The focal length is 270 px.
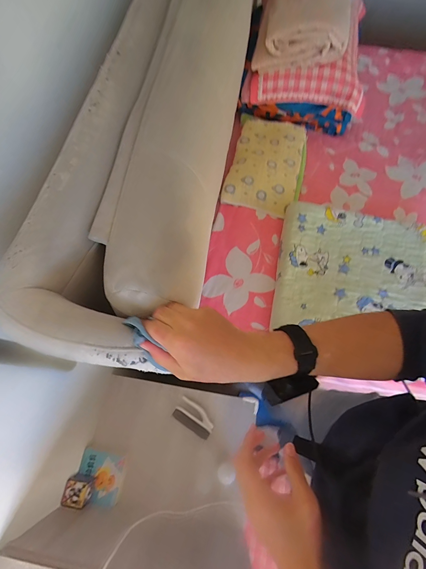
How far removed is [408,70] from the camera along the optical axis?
1100 millimetres

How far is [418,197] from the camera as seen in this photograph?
1.004 m

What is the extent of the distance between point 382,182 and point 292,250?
50.2 cm

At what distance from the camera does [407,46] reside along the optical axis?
102.3 cm

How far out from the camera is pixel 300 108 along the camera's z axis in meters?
1.070

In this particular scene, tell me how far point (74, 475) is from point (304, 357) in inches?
30.01

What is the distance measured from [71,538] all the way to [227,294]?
69.0cm

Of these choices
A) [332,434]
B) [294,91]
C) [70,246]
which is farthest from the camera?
[294,91]

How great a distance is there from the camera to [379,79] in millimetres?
1169

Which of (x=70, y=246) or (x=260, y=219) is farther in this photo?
(x=260, y=219)

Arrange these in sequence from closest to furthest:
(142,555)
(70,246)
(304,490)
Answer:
(304,490), (70,246), (142,555)

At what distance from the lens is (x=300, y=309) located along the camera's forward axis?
0.840m

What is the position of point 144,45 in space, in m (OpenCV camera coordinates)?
(-0.132, -0.463, 0.528)

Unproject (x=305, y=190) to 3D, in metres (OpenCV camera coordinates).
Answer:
(0.349, -0.357, 1.028)

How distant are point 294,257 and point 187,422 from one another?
0.614 m

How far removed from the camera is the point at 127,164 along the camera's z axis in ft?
1.413

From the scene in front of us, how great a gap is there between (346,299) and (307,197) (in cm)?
42.3

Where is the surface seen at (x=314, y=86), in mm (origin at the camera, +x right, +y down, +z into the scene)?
(374, -727, 1001)

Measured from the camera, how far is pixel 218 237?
39.64 inches

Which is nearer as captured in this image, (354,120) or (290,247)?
(290,247)

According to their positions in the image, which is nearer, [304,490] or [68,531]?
[304,490]

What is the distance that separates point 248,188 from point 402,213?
0.575m

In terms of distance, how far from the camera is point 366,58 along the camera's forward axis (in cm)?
112.4
